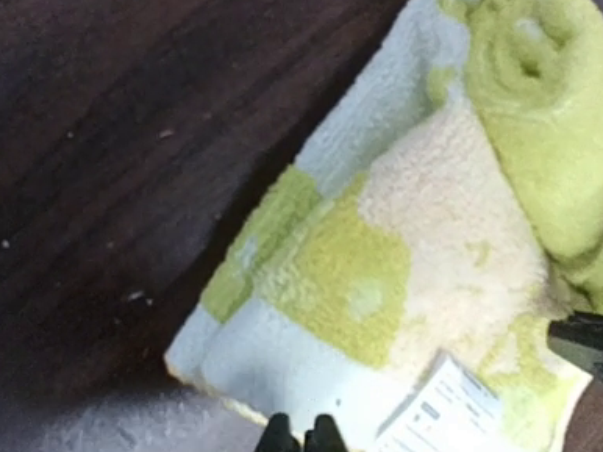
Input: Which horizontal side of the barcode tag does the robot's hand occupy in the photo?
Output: left
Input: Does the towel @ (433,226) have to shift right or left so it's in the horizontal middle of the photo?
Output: left
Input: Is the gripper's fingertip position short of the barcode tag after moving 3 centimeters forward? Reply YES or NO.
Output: NO
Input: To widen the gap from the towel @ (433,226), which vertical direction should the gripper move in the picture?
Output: down
